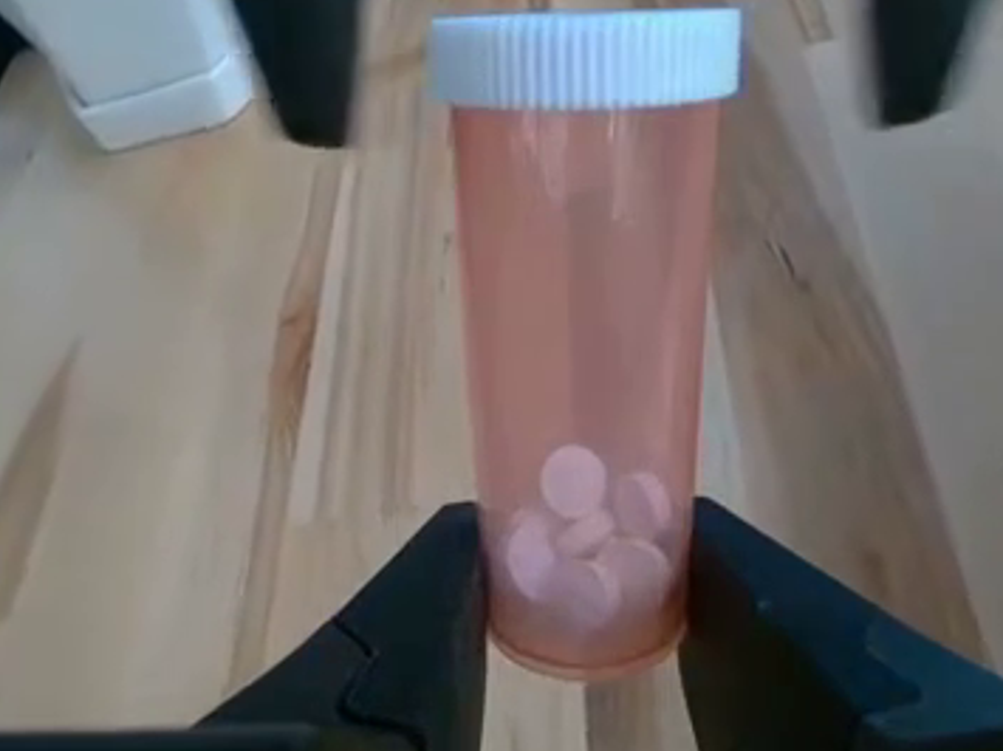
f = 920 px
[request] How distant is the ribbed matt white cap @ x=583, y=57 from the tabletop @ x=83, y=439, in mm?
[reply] I get 294 mm.
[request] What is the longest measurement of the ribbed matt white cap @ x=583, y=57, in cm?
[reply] Around 3 cm long.
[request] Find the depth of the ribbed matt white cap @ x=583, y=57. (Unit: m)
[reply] The depth is 0.07 m.
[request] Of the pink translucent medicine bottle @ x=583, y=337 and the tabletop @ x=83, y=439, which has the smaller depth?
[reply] The pink translucent medicine bottle is closer to the camera.
